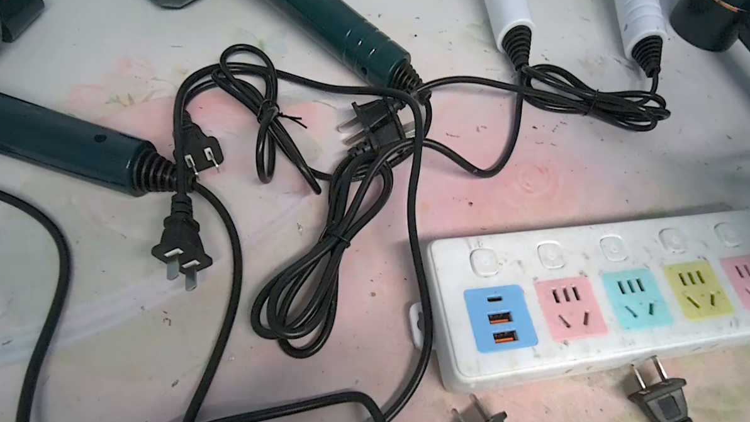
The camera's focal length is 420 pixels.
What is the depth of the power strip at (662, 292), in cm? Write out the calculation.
True size ≈ 7.8 cm
Edges: (650, 219), (672, 354)
Apparent size = sqrt((672 - 650)^2 + (354 - 219)^2) = 137 px
Distance = focal length * true size / apparent size = 420 * 7.8 / 137 = 23.9 cm
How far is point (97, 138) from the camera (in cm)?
23.4
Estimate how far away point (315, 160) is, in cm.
28.6
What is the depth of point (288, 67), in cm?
31.8
